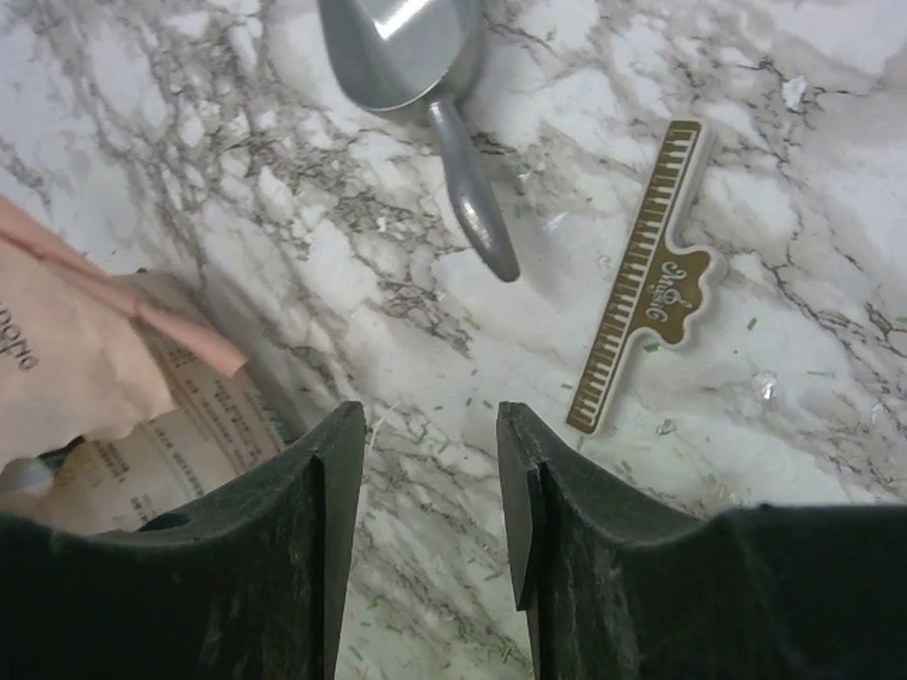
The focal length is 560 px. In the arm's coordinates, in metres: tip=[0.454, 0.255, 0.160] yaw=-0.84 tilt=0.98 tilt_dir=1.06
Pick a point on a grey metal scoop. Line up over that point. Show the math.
Grey metal scoop: at (404, 55)
Going straight down, the gripper lands at: (560, 385)
Gap right in the image ≈ -0.082 m
Gap up in the image ≈ 0.181 m
Image right, in the arm's axes = (cos(yaw), sin(yaw)) = (cos(-0.84), sin(-0.84)) = (0.667, -0.745)
Image up, in the arm's axes = (-sin(yaw), cos(yaw)) = (0.745, 0.667)
Move = gap right · image right + gap up · image up = -0.082 · (0.667, -0.745) + 0.181 · (0.745, 0.667) = (0.080, 0.182) m
New position = tip + move = (0.454, 0.255) + (0.080, 0.182) = (0.534, 0.437) m
Distance to move = √(0.080² + 0.182²) = 0.199 m
Lined up before moving (within 0.02 m)? 0.199 ≥ 0.02, so no
